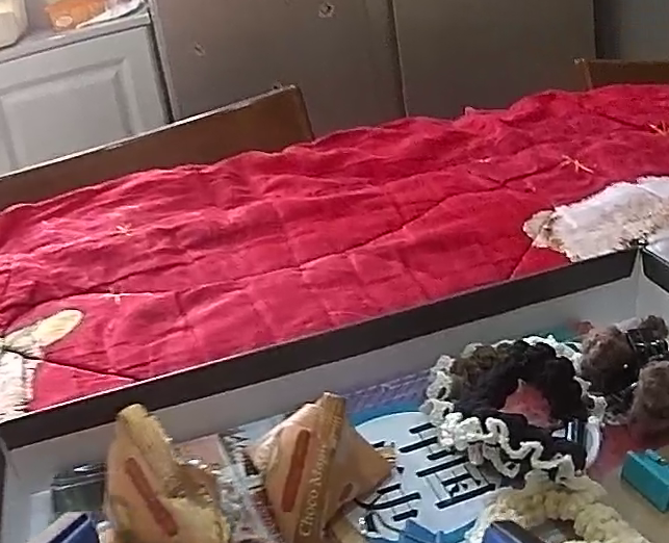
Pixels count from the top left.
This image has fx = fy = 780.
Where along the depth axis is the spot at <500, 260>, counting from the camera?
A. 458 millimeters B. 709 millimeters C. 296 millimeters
A
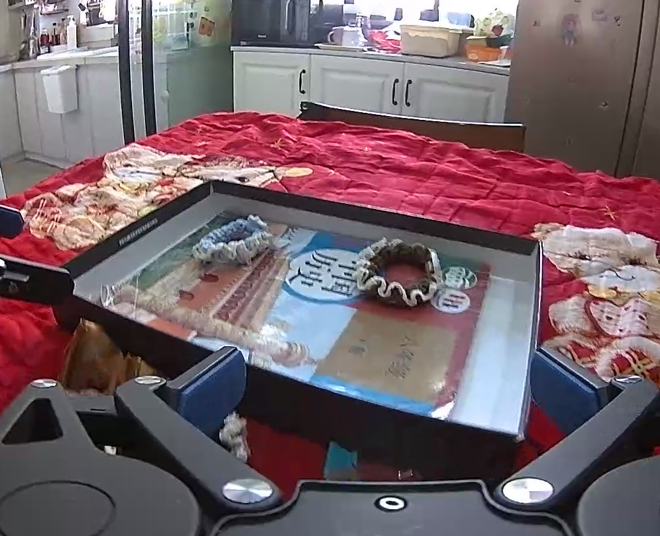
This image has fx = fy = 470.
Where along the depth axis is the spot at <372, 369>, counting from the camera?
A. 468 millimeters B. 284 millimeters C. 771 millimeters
B
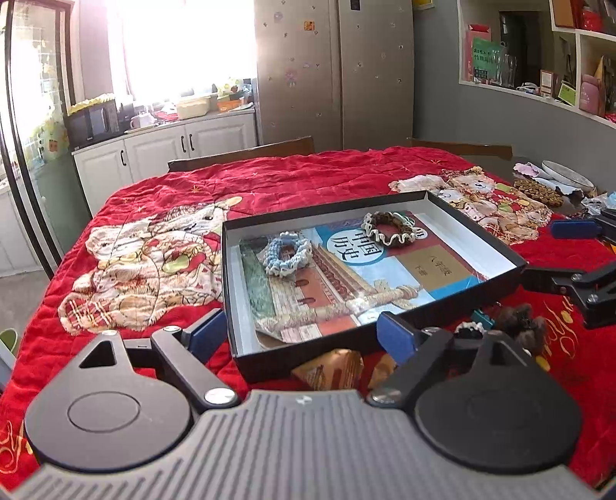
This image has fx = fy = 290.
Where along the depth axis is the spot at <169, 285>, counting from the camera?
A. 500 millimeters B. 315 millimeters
B
